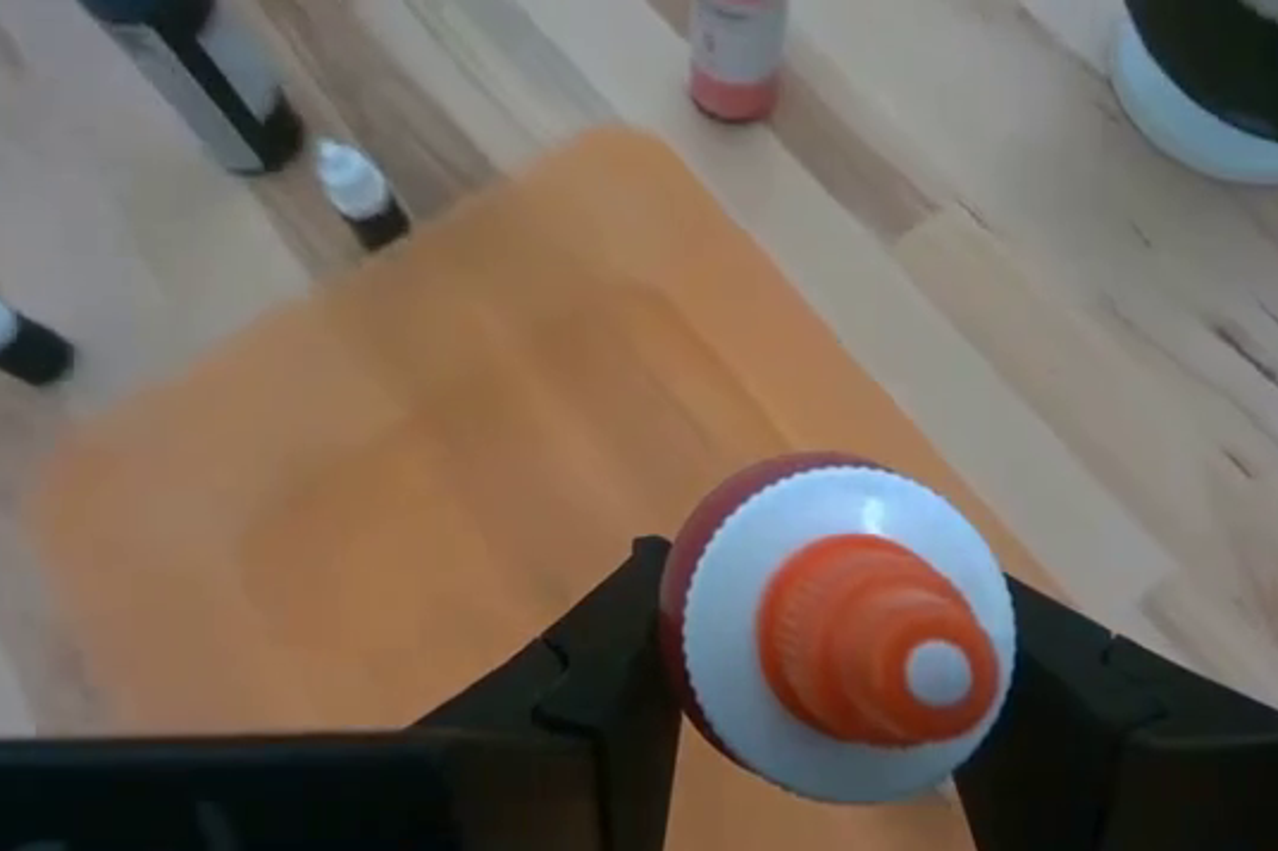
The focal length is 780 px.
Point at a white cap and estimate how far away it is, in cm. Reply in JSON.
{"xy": [358, 194], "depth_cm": 25.1}
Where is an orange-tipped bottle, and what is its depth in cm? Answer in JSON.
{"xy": [835, 628], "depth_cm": 6.3}
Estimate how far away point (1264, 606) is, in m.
0.25
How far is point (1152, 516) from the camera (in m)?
0.26
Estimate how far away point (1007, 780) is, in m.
0.08
